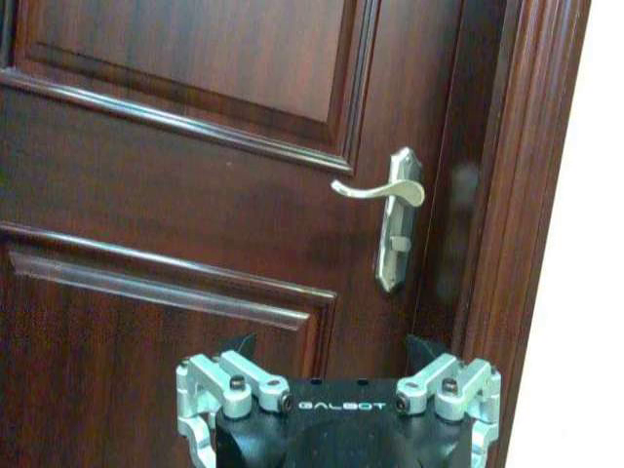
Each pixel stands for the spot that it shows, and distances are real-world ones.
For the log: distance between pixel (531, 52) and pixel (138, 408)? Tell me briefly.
About 55.7 cm apart.
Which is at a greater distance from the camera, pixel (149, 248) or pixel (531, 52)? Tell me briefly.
Pixel (149, 248) is further away.
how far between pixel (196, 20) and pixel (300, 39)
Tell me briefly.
13.0 cm
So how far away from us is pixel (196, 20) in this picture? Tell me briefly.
Maybe 38.7 cm.
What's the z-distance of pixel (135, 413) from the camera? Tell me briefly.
It's 40.9 cm away.
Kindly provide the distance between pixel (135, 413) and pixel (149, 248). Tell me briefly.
I'd say 16.6 cm.
